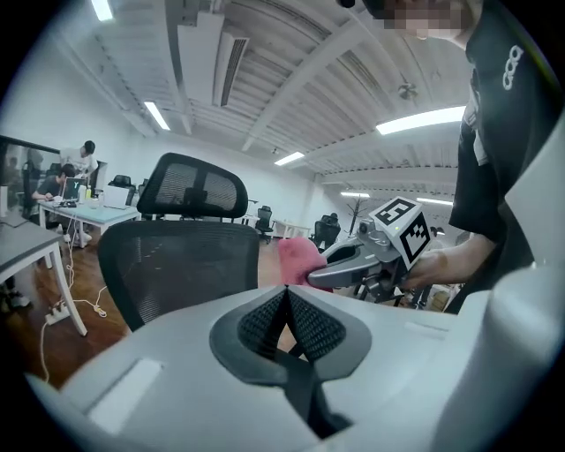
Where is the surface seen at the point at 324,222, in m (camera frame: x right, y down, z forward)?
(0.783, -0.039, 2.436)

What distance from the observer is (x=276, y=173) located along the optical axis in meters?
4.094

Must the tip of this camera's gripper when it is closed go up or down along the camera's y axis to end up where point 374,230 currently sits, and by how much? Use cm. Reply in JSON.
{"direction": "up", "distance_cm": 4.2}

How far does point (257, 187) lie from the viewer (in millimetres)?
3937

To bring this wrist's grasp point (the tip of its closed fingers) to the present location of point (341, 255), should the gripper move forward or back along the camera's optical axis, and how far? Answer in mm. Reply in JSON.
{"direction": "forward", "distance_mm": 124}

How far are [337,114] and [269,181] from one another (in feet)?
8.804

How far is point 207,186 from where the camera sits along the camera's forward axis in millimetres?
332

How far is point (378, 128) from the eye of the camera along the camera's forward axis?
45.58 inches

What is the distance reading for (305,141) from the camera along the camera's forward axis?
2.933m

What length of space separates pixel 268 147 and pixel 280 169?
0.759 m

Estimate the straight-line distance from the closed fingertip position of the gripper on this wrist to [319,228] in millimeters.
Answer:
2493

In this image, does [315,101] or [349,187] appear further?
[349,187]

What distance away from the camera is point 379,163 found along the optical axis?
2.833 meters

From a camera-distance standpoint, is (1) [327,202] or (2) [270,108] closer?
(2) [270,108]

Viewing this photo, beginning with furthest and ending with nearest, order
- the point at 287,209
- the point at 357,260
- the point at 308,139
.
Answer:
the point at 287,209, the point at 308,139, the point at 357,260

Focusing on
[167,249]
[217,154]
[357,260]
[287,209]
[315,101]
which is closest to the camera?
[357,260]

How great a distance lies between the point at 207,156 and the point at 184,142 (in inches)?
30.70

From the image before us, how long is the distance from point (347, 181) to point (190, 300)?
15.283 feet

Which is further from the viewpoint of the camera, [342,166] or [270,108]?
[342,166]

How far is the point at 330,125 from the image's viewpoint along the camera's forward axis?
2114mm

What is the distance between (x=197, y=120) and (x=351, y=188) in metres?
5.261

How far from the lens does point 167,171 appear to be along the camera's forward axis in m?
0.234

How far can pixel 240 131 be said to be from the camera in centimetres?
294.3

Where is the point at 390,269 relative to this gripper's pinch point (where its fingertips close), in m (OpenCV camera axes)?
(0.138, 0.008, 0.037)

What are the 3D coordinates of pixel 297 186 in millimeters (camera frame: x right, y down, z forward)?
(526, -1281, 4460)

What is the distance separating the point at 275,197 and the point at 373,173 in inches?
118.57

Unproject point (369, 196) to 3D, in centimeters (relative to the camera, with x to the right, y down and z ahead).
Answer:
(299.0, -95.5, 409.1)
